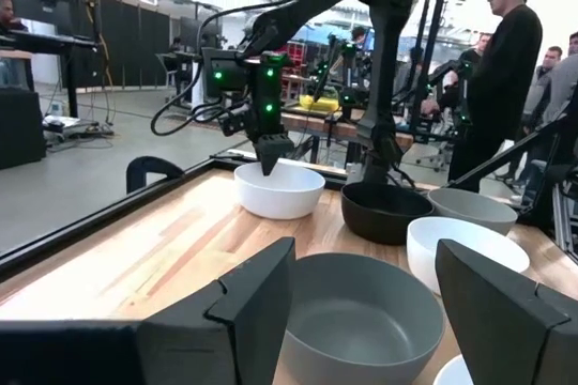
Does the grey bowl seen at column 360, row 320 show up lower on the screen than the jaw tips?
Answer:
Yes.
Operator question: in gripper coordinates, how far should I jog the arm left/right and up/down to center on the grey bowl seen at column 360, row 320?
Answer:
Go 0.010 m to the right and 0.205 m down.
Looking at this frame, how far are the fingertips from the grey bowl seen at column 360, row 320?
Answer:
It measures 0.297 m.
